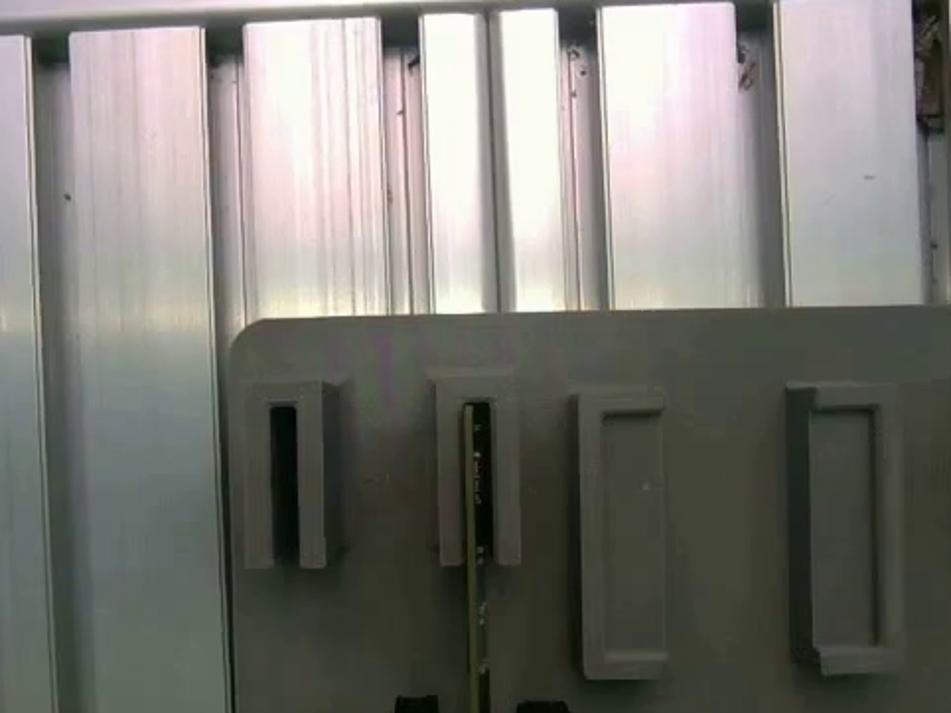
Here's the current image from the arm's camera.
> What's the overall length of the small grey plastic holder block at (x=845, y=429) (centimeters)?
Roughly 5.8cm.
